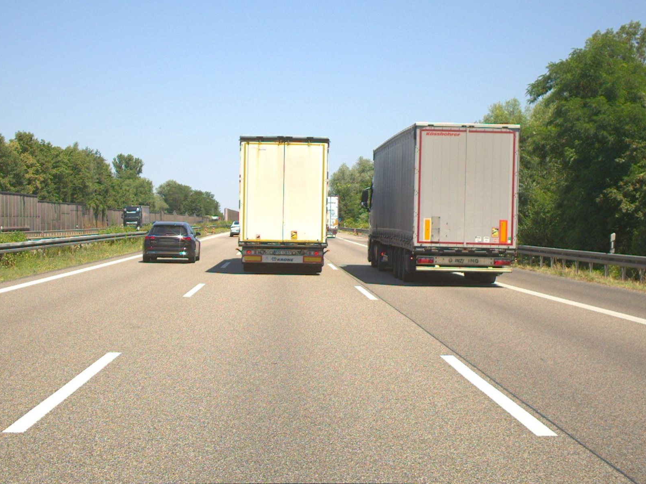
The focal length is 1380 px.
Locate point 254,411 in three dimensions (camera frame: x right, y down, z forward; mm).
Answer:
(-549, 1365, 11198)

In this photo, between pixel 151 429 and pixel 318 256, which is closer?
pixel 151 429

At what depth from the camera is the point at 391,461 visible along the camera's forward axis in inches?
349

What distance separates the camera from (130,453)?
910 centimetres

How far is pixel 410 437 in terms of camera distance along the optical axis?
989cm

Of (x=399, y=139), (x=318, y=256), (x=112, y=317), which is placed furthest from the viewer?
(x=399, y=139)

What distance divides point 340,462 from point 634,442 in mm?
2249

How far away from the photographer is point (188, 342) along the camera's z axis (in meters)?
17.3

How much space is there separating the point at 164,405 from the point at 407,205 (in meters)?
27.4

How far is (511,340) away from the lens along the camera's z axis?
18.2 meters

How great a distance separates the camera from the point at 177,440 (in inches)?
379

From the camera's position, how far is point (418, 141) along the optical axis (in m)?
36.5

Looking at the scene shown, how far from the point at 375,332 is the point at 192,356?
4148 mm

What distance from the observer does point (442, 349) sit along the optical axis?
16.7 metres

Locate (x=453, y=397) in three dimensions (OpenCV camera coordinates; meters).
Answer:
(1.14, 1.35, 12.10)

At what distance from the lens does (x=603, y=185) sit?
5132cm

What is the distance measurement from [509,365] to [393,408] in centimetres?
378

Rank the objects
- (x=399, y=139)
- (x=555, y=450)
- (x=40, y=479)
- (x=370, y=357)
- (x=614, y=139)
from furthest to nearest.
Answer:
1. (x=614, y=139)
2. (x=399, y=139)
3. (x=370, y=357)
4. (x=555, y=450)
5. (x=40, y=479)

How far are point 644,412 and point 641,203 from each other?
3903cm

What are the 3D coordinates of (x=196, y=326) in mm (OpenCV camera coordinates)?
(-1808, 1207, 19719)

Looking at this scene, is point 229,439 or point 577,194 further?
point 577,194

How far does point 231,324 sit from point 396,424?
9738 millimetres

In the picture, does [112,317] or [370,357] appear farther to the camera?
[112,317]
